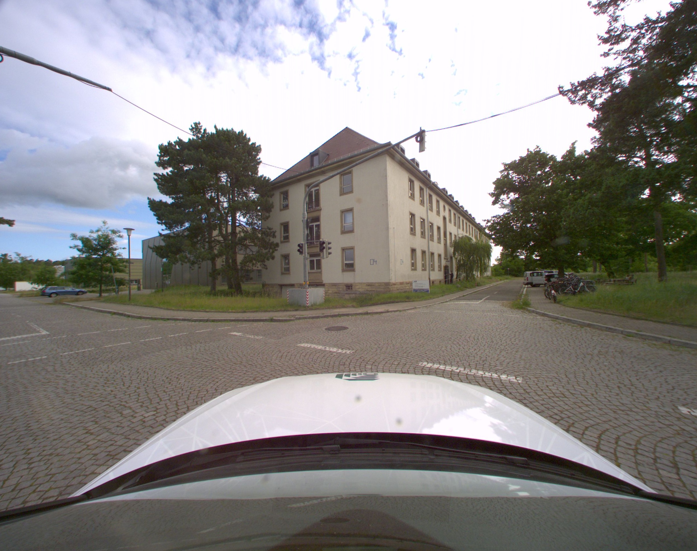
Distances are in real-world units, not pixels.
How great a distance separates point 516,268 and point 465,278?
53356 millimetres

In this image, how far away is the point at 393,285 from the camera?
21708 mm

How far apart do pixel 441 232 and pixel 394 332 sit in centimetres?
2976

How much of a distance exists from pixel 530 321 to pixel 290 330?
25.2 feet

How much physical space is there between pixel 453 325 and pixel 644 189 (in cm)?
714

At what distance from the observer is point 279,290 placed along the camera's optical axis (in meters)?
29.3

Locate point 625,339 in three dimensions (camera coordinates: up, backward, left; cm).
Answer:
(-151, -612, -639)

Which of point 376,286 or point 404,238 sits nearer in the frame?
point 376,286

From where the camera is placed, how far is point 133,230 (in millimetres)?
19594

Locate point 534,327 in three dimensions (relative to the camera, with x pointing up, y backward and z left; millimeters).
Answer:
(-1532, -7558, -5250)

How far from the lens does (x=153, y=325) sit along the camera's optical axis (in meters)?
9.69

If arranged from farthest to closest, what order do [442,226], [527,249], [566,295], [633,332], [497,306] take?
[442,226] → [527,249] → [566,295] → [497,306] → [633,332]

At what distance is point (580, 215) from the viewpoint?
8.57 meters

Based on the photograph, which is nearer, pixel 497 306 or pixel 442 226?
pixel 497 306

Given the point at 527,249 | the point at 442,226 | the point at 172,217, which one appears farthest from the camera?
the point at 442,226

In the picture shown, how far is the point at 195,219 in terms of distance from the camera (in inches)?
878

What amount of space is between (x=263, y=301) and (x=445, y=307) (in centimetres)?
932

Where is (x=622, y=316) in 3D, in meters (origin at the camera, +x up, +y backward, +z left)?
(-1.36, -8.46, -8.73)

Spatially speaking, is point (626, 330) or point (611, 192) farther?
point (611, 192)

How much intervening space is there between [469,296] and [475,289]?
9.46 meters

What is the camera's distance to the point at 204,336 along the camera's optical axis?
24.2 feet

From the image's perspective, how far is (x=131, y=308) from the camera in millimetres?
15547

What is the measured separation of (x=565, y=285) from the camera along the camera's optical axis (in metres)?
16.2
